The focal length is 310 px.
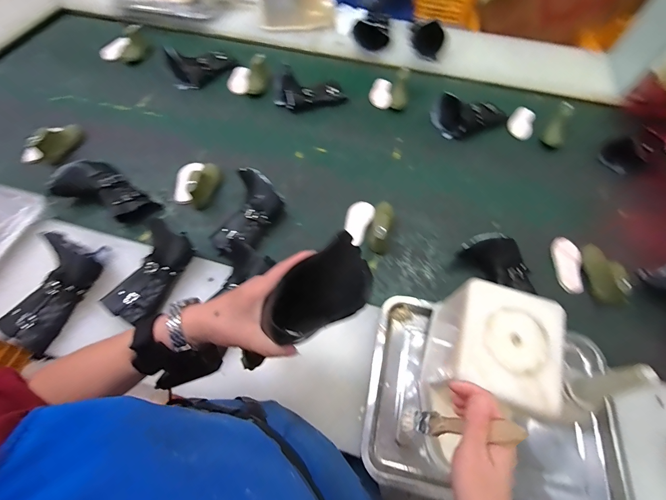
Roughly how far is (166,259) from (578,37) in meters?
1.738

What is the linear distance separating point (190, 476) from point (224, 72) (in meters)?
1.150

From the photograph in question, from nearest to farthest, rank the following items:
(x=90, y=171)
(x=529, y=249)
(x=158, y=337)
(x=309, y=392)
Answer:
(x=158, y=337) → (x=309, y=392) → (x=90, y=171) → (x=529, y=249)

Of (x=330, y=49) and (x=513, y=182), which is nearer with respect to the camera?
(x=513, y=182)

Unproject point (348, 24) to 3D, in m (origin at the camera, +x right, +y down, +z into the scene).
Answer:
(0.058, -0.825, 1.146)

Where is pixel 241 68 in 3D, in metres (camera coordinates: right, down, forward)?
(-0.305, -0.602, 1.039)

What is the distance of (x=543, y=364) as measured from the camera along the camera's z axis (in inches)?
15.47

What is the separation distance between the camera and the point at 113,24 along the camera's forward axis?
1.117 m

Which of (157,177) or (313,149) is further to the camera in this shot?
(157,177)

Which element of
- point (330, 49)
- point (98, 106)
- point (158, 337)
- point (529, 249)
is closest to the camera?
point (158, 337)

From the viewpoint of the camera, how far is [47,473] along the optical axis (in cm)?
16.8

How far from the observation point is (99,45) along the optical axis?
108.5 cm

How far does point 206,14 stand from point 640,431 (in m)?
1.649

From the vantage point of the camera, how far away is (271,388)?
20.66 inches

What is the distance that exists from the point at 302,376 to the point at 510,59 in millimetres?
1205

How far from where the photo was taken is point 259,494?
211mm

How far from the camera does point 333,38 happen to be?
43.78 inches

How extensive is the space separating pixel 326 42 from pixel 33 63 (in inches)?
37.89

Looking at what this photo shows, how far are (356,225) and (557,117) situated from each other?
0.702m

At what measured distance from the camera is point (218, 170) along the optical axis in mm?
820

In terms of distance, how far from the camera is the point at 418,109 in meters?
0.952

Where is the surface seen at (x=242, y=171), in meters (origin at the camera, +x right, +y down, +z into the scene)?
(-0.217, -0.186, 0.748)

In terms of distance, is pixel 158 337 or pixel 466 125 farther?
pixel 466 125
